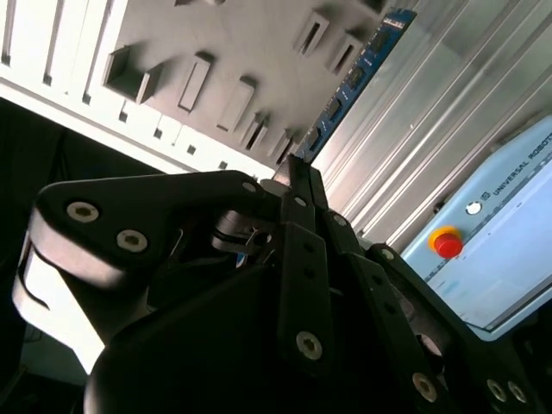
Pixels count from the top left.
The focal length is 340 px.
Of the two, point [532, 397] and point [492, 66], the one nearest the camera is point [532, 397].
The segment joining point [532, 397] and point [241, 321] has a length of 79 mm.
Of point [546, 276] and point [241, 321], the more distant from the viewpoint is point [546, 276].
